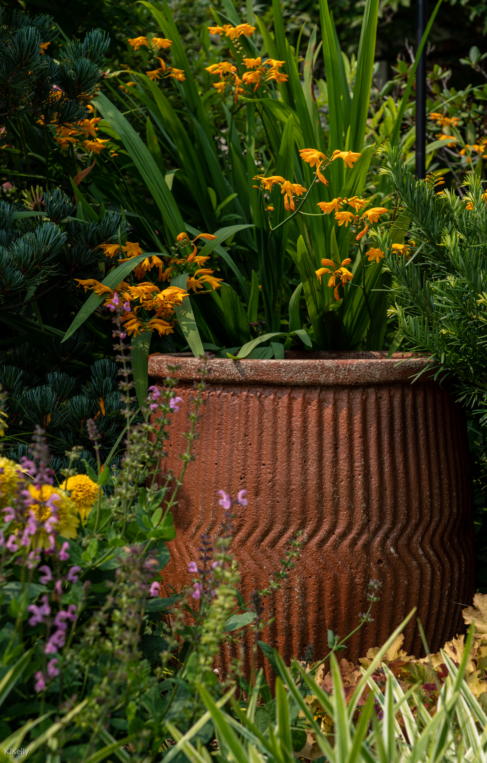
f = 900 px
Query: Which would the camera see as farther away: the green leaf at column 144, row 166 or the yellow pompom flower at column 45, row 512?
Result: green leaf
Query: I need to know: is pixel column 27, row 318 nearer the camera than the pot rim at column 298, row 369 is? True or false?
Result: False.
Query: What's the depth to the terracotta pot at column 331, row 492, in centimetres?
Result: 128.8
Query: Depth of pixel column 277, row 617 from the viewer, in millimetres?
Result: 1294
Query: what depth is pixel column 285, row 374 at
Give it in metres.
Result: 1.286
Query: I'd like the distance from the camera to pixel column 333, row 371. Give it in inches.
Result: 50.6
